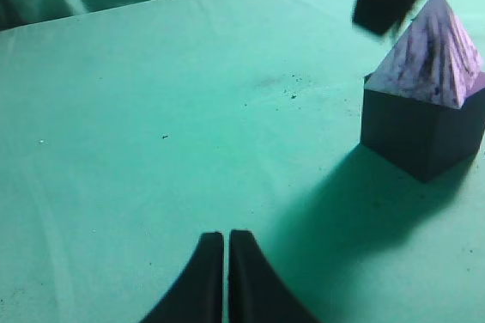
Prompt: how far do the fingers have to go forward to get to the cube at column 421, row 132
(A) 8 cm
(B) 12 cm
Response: (B) 12 cm

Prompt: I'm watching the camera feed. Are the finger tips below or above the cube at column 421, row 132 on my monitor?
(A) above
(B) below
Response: (B) below

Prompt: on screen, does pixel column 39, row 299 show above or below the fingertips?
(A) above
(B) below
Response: (B) below

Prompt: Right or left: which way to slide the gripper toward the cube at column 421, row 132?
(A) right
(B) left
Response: (A) right

